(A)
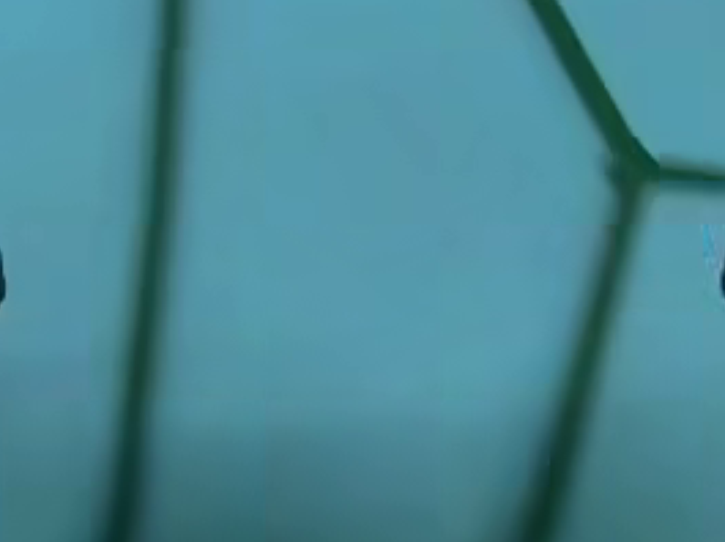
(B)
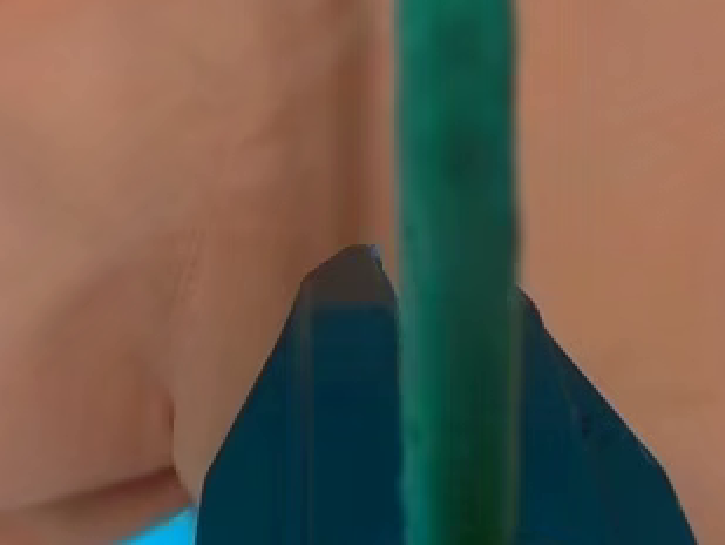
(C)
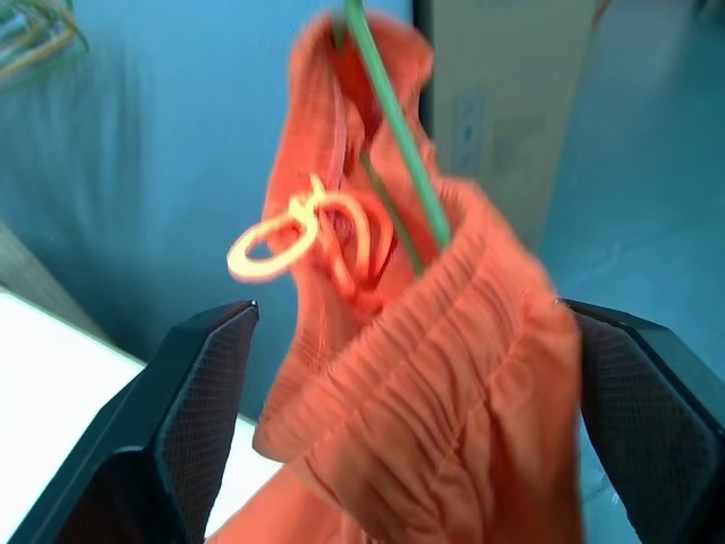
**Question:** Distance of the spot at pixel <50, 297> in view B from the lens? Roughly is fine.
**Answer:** 13 centimetres from the camera.

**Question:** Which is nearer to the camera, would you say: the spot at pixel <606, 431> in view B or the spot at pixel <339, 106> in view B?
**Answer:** The spot at pixel <606, 431> in view B is nearer.

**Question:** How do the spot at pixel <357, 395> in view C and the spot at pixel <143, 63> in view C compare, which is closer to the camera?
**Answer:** The nearer one is the spot at pixel <357, 395> in view C.

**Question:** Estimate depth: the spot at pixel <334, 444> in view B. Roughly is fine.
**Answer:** 7 centimetres.

